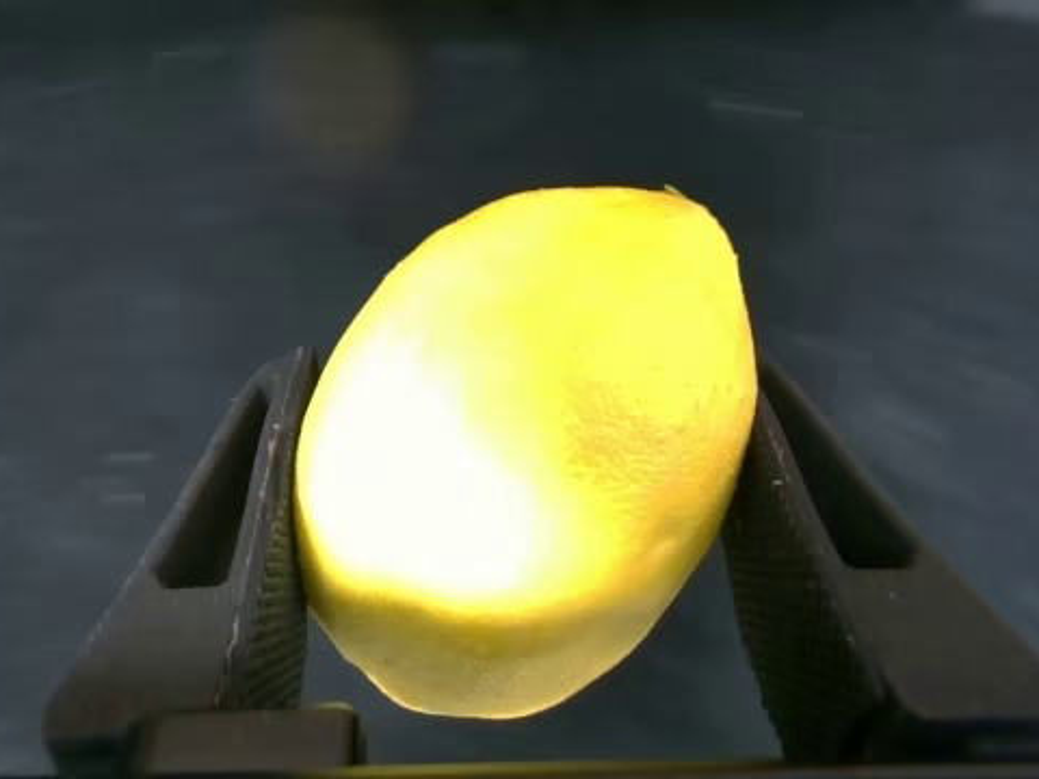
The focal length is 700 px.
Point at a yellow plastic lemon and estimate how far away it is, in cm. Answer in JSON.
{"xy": [531, 412], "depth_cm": 8.1}
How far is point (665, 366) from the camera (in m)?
0.086
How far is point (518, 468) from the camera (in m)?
0.081
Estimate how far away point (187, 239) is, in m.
0.152
